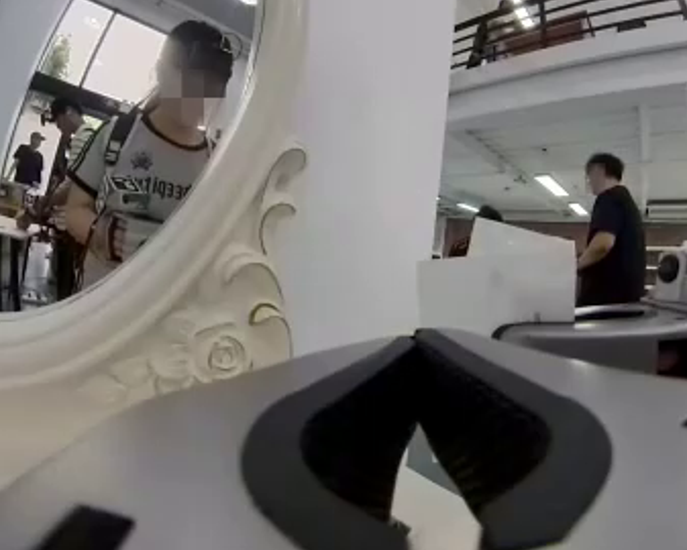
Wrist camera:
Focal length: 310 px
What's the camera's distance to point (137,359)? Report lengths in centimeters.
27cm
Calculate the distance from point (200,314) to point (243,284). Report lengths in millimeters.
50mm
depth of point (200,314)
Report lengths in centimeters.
30cm
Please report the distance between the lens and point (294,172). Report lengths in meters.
0.32m
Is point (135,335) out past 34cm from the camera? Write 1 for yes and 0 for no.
0
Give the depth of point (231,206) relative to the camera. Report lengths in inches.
11in
